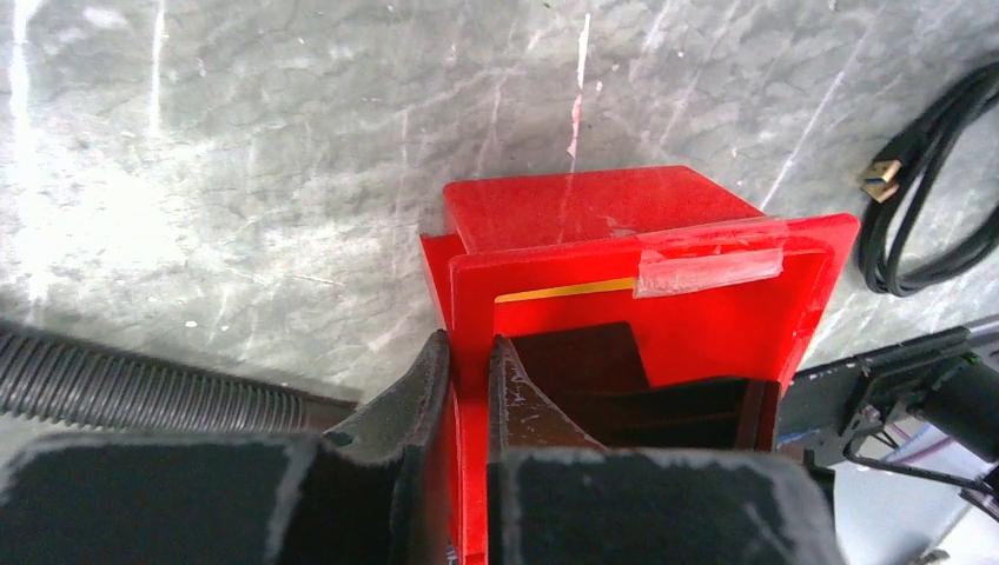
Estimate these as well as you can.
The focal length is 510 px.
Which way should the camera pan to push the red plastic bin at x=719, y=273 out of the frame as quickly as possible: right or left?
left
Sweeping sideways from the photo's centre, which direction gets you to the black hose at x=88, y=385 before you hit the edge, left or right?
left
